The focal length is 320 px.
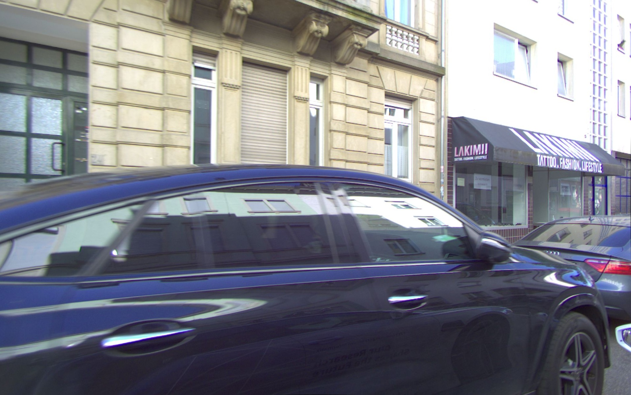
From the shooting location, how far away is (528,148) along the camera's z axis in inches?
340

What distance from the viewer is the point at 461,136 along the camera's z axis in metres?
8.51

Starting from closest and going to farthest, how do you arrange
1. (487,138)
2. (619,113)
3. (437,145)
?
1. (487,138)
2. (437,145)
3. (619,113)

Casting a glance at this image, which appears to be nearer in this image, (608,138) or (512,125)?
(512,125)

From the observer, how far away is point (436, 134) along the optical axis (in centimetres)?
856

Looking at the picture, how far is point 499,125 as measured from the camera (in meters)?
9.08

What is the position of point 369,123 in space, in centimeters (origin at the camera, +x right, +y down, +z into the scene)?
(117, -167, 740)

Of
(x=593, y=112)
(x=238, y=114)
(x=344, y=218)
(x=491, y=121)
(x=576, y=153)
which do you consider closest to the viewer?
(x=344, y=218)

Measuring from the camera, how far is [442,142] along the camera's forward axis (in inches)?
343

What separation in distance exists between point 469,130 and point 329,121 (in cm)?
395

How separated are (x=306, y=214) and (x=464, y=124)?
321 inches

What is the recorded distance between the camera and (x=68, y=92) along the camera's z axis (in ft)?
18.9

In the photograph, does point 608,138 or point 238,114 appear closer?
point 238,114

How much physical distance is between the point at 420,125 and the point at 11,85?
8.17m

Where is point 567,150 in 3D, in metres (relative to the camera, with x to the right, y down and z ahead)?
(7.71, -1.45, 10.01)

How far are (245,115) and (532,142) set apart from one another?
319 inches

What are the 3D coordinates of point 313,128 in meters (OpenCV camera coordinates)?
(-0.12, -1.72, 8.17)

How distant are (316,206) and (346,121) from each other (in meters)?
5.63

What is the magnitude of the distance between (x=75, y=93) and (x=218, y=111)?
8.48 feet

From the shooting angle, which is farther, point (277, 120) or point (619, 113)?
point (619, 113)

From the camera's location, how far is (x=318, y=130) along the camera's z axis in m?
6.93

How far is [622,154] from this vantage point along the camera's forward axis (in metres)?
15.9

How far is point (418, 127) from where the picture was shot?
819cm
